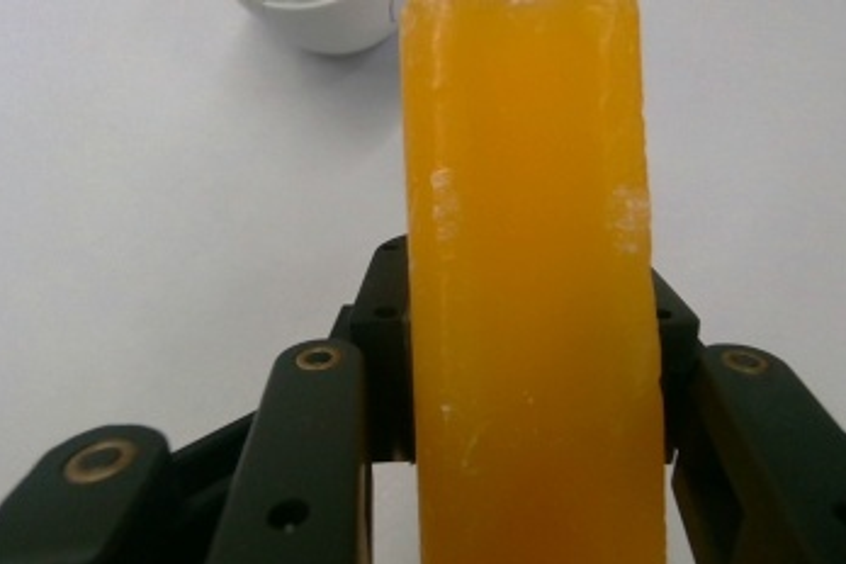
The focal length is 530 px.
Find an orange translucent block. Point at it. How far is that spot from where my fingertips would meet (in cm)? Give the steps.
Where the fingertips would meet: pixel (490, 269), depth ≈ 10.8 cm
Orange translucent block: pixel (536, 346), depth ≈ 7.4 cm
Ahead = object depth − fingertip depth = 7.4 − 10.8 = -3.4 cm
Right of the fingertips ≈ 0.5 cm
Down from the fingertips ≈ 1.2 cm
Total distance = √(ahead² + right² + down²) = √((-3.4)² + 0.5² + 1.2²) = 3.6 cm
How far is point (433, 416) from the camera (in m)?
0.07
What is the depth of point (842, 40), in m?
0.23
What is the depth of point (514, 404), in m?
0.07
